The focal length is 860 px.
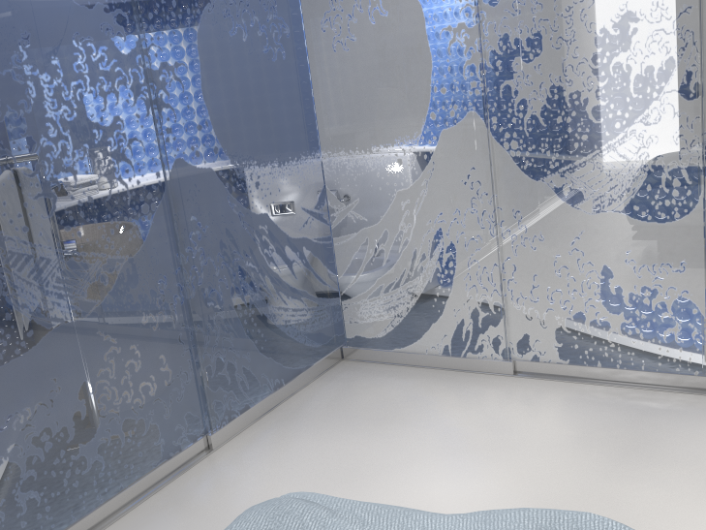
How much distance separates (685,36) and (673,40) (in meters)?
0.04

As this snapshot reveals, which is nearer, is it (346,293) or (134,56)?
(134,56)

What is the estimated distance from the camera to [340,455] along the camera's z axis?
341cm

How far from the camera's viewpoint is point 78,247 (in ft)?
9.83

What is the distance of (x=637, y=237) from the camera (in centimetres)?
352

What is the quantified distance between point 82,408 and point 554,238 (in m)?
2.04

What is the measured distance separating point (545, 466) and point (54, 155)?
205 centimetres

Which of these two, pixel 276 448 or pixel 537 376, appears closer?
pixel 276 448

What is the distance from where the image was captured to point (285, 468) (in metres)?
3.37

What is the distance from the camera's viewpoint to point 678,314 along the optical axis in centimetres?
352

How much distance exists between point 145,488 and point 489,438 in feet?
4.44

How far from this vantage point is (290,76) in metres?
4.00

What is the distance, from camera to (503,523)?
190 centimetres

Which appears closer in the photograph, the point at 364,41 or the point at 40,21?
the point at 40,21

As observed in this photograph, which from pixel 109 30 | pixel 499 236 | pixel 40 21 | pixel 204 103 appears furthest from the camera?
pixel 499 236

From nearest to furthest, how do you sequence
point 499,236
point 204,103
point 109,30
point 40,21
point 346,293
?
point 40,21 < point 109,30 < point 204,103 < point 499,236 < point 346,293

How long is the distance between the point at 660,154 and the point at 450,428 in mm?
1374

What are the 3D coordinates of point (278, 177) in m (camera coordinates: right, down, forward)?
(-0.34, -0.40, 3.94)

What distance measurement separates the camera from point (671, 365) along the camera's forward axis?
11.8ft

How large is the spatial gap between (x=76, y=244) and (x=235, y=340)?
3.08 ft

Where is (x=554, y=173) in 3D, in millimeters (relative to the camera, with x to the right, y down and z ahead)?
(847, -382, 3621)

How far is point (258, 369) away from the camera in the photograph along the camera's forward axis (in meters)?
3.84

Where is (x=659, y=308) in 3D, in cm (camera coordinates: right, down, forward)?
(127, 18, 355)
